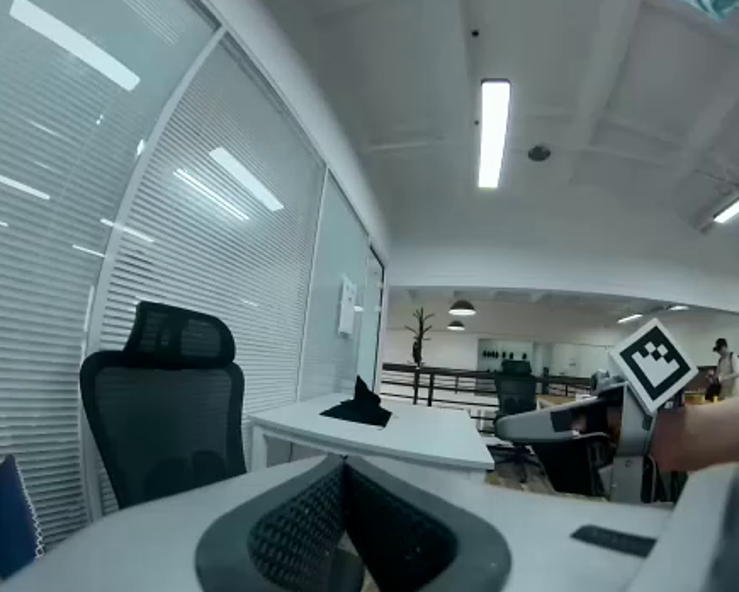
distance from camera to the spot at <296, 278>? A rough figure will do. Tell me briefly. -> Around 1.4 meters.
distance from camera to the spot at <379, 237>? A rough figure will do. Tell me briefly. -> Around 3.2 meters.
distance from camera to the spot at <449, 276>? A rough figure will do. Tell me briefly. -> Around 3.7 meters.
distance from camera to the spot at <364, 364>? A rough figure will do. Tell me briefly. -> Around 3.0 meters.
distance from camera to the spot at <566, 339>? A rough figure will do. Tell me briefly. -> Around 5.5 meters.
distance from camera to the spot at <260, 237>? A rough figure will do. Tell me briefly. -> Around 1.1 meters.
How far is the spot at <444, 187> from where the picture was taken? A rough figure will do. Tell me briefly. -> 3.4 meters, roughly.
